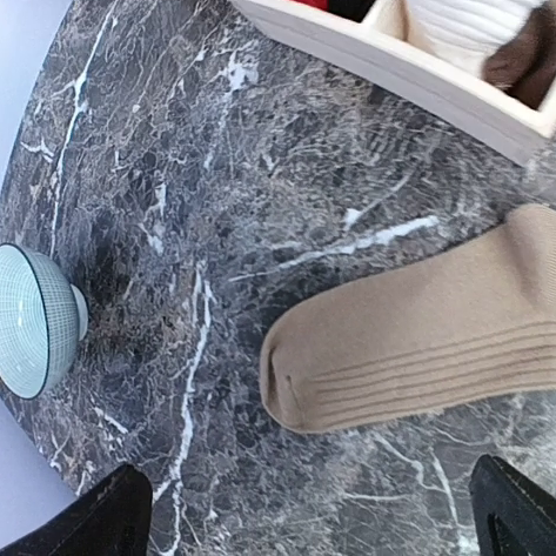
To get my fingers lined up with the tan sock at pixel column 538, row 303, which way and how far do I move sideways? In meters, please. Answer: Right 0.104 meters.
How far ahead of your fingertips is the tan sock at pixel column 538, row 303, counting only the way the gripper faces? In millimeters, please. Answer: 80 millimeters.
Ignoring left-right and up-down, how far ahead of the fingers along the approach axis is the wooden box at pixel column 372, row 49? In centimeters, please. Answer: 10.1 centimeters.
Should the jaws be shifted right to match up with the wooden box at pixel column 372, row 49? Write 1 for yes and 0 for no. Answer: 1
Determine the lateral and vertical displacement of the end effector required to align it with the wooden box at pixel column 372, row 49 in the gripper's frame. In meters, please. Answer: Right 0.024 meters and up 0.111 meters.
